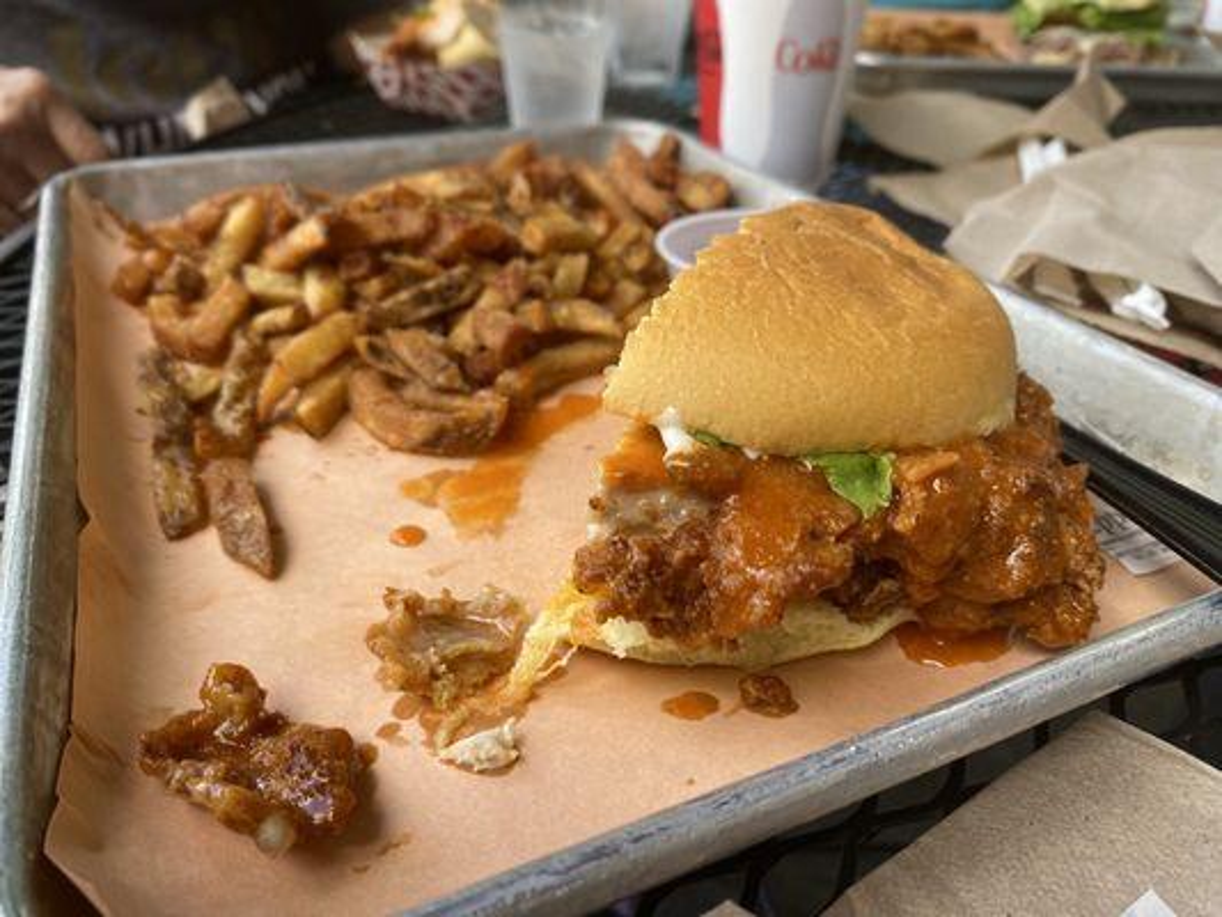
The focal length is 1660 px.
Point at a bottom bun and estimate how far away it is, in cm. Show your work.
Pixel: (725, 652)
Opposite edges: (569, 633), (909, 620)
Apparent span = √((909 - 569)² + (633 - 620)²) = 340 px
Physical span ≈ 9.0 cm
Depth = focal length · physical span / apparent span = 1660 · 9.0 / 340 = 43.9 cm
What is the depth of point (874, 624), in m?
0.444
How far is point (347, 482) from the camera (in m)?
0.517
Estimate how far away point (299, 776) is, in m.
0.402
